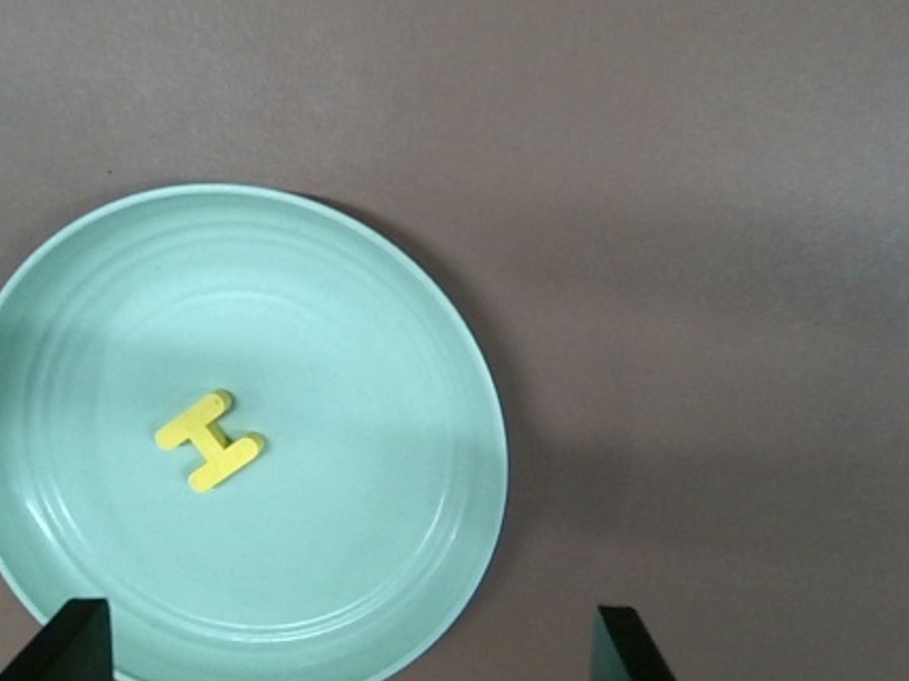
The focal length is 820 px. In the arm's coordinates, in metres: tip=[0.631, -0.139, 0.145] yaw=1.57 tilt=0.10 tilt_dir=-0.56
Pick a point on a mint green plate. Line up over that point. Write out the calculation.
Mint green plate: pixel (435, 374)
Spot straight below the gripper: (398, 436)
Error right in the image ≈ 0.014 m
Error up in the image ≈ 0.024 m
Image right, in the arm's axes = (cos(yaw), sin(yaw)) = (cos(1.57), sin(1.57)) = (0.001, 1.000)
Image up, in the arm's axes = (-sin(yaw), cos(yaw)) = (-1.000, 0.001)
Move = error right * image right + error up * image up = 0.014 * (0.001, 1.000) + 0.024 * (-1.000, 0.001) = (-0.024, 0.014) m
Goal = tip + move = (0.631, -0.139) + (-0.024, 0.014) = (0.607, -0.125) m
Length of the move = sqrt((-0.024)^2 + 0.014^2) = 0.028 m
Lined up already (within 0.02 m)? 0.028 >= 0.02, so no
